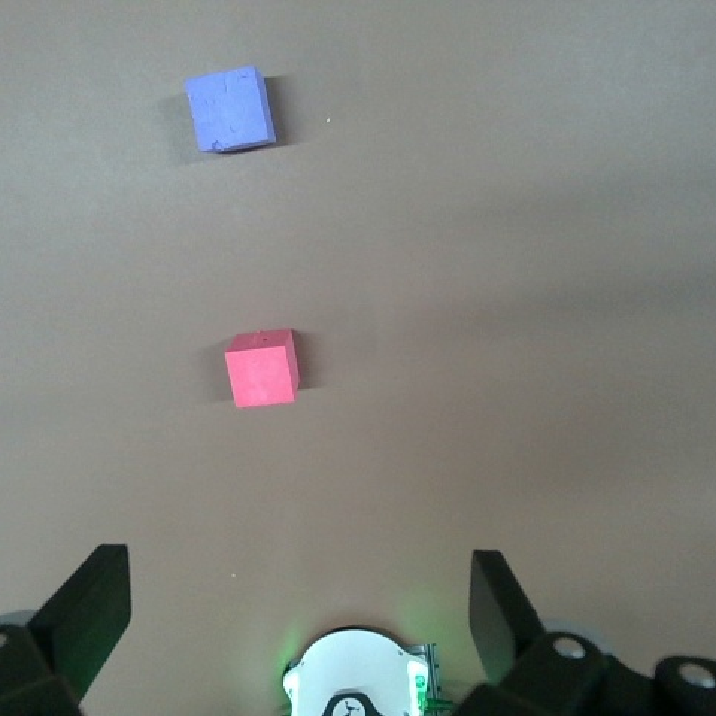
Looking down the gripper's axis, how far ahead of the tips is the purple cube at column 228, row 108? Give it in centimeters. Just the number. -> 34.7
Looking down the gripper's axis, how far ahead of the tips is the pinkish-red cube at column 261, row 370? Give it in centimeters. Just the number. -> 40.2
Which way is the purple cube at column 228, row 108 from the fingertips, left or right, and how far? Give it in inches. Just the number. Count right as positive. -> -3.2
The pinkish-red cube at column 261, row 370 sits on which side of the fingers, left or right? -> left
